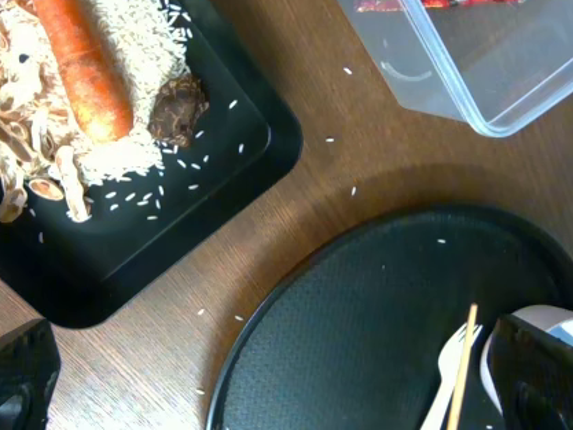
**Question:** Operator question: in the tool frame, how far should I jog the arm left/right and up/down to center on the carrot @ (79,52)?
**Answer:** It's 4.2 inches to the left and 1.2 inches up in the gripper's frame.

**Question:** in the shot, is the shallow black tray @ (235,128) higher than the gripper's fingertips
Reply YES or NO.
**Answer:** YES.

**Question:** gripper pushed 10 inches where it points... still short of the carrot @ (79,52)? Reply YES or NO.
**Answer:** NO

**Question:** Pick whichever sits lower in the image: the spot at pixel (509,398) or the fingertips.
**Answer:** In the image, the spot at pixel (509,398) appears lower than the fingertips.

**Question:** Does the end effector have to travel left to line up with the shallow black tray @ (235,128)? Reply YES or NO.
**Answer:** YES

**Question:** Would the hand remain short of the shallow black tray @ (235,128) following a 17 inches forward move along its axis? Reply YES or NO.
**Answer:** NO

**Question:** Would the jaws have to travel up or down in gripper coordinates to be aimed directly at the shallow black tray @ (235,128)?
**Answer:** It's down.

